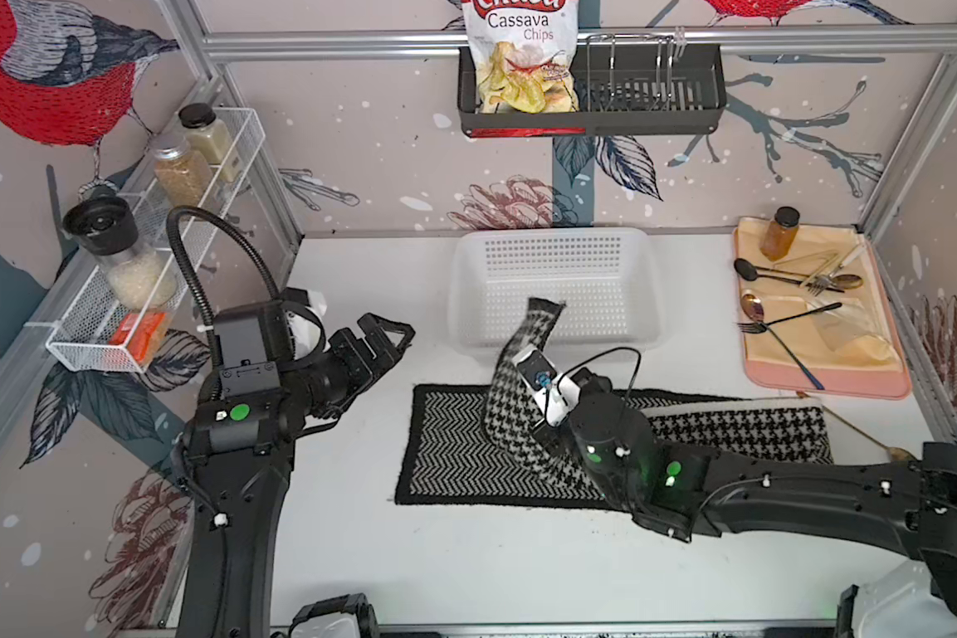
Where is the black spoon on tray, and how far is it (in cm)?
(745, 268), 115.3 cm
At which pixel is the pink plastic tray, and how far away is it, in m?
(827, 323), 1.079 m
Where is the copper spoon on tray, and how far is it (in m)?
(750, 304), 1.089 m
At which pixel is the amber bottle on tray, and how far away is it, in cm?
(778, 238), 114.6 cm
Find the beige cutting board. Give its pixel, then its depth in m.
(824, 301), 1.109 m
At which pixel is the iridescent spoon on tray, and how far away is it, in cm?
(842, 279), 113.7 cm
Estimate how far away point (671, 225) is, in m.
1.283
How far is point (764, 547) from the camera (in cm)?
84.3
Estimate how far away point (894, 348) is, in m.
1.033
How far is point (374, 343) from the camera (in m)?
0.665
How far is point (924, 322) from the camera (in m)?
1.108
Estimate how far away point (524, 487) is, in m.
0.892
